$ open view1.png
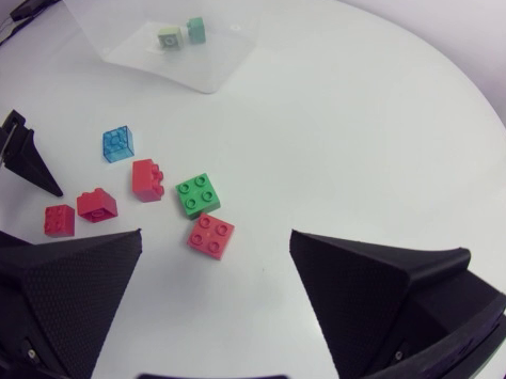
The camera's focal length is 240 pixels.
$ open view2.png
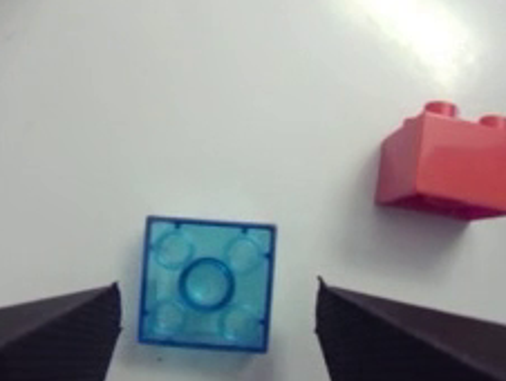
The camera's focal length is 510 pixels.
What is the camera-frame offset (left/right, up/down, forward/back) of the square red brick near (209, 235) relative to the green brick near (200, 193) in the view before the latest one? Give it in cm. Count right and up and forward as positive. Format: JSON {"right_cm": 0.9, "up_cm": -3.4, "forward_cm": -1.7}
